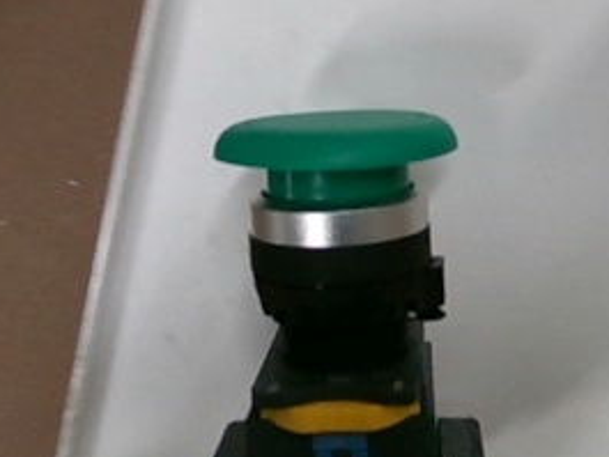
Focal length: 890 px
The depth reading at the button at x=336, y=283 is 5.0 inches.
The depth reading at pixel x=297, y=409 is 4.9 inches.
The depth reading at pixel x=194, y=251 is 7.5 inches.
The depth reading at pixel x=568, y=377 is 7.3 inches.
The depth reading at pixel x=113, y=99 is 10.1 inches.
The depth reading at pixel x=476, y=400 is 7.5 inches.
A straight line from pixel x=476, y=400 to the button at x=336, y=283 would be 3.0 inches long.
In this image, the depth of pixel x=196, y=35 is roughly 7.0 inches.
